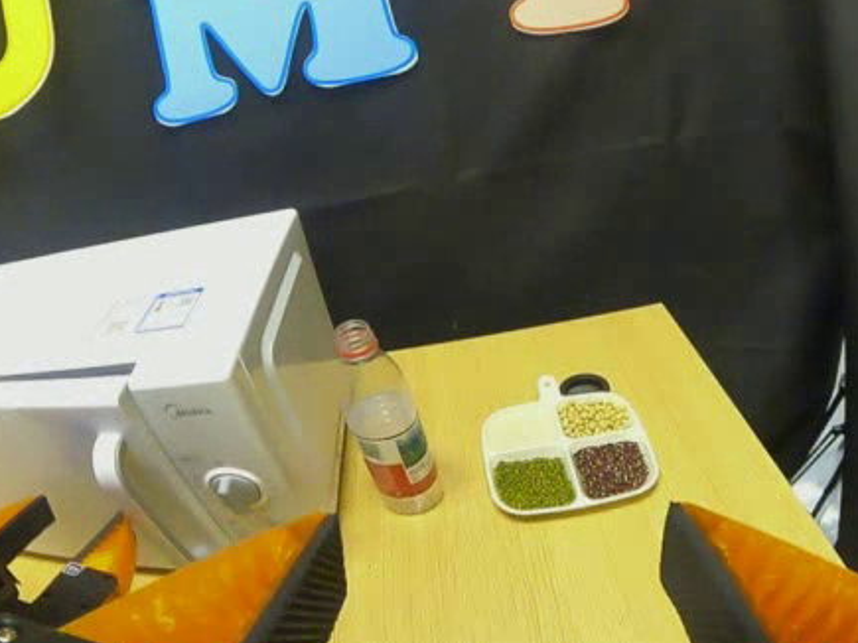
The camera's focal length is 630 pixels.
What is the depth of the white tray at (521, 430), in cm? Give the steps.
True size ≈ 15.7 cm
Edges: (484, 458), (643, 428)
Size in the image = √((643 - 484)² + (458 - 428)²) = 162 px
Distance = focal length · true size / size in the image = 630 · 15.7 / 162 = 61.1 cm
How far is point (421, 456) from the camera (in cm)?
51.5
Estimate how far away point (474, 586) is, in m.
0.446
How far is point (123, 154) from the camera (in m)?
0.722
